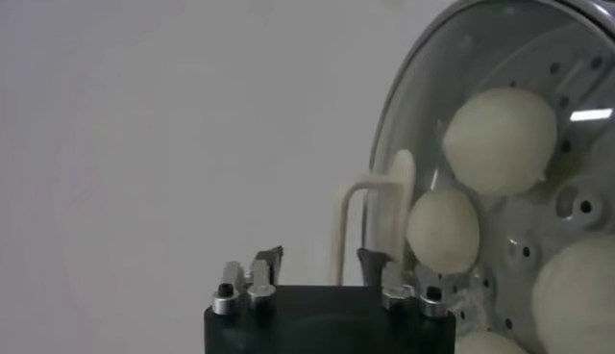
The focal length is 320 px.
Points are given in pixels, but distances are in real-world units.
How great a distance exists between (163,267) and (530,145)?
52.7 cm

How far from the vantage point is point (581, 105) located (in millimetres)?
186

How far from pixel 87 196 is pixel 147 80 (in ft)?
0.67

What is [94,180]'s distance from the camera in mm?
491

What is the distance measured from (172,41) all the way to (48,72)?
18.6 centimetres

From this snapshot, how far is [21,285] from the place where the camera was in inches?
19.71

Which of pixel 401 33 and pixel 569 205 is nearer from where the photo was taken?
pixel 569 205

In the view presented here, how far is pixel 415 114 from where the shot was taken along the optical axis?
0.28 m

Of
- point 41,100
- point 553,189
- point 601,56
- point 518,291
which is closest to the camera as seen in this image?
point 601,56

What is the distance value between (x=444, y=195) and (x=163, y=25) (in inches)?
18.13

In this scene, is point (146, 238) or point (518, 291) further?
point (146, 238)

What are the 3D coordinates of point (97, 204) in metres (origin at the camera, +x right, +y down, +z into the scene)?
(-0.335, 0.041, 0.496)

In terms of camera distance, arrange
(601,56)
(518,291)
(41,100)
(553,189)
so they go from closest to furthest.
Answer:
(601,56), (553,189), (518,291), (41,100)

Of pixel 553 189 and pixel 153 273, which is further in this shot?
pixel 153 273

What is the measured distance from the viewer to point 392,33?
51.4cm

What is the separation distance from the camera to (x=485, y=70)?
241 millimetres

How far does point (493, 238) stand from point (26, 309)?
67.5 centimetres

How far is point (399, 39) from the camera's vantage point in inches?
20.33

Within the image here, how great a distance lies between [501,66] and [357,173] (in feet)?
1.05

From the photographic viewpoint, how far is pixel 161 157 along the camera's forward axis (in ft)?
1.63

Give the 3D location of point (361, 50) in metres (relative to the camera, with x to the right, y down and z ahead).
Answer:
(0.086, -0.207, 0.512)

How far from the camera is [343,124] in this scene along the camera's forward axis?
0.53 m

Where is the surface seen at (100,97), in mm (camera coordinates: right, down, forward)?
(-317, -122, 475)
